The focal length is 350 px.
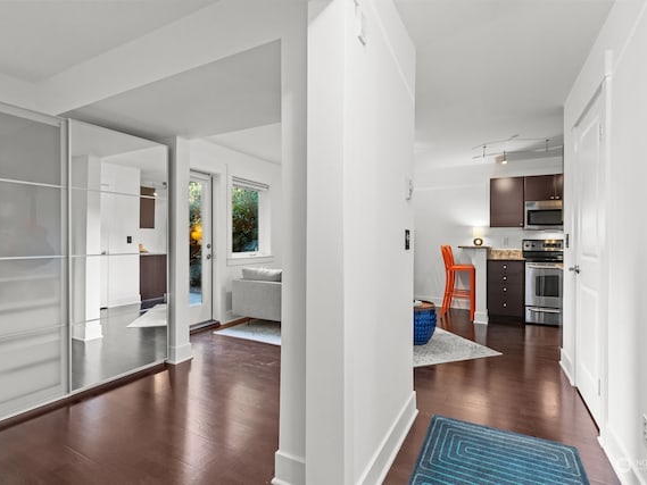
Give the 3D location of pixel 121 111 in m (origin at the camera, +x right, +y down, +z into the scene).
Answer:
(-1.58, -1.03, 2.83)

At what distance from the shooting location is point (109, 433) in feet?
7.18

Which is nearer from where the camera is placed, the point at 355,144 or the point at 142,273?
the point at 355,144

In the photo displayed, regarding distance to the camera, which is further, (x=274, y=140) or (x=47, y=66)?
(x=274, y=140)

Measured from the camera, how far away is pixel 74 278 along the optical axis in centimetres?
276

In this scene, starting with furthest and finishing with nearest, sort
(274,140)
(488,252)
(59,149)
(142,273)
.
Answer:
(488,252) → (274,140) → (142,273) → (59,149)

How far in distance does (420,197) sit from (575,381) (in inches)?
167

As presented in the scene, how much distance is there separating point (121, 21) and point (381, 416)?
8.89 feet

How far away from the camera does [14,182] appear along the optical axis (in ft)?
8.12

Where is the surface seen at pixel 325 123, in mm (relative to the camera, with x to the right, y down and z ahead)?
(11, -477, 1415)

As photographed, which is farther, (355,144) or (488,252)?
(488,252)

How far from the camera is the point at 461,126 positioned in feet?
13.2

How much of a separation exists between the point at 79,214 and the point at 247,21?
6.41 ft

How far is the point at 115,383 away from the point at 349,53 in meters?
3.04

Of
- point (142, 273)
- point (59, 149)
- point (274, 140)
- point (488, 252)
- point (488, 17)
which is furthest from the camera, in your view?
point (488, 252)

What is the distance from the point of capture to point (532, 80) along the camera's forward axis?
2.84m

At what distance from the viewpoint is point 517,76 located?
279 centimetres

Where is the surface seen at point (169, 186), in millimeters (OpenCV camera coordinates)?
(-1465, -534, 3442)

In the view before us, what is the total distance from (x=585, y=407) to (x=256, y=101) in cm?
316

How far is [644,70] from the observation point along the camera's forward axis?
148 centimetres

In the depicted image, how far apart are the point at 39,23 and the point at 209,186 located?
2.87 m

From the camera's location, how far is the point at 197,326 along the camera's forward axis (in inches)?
184

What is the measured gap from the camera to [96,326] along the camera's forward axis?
290cm
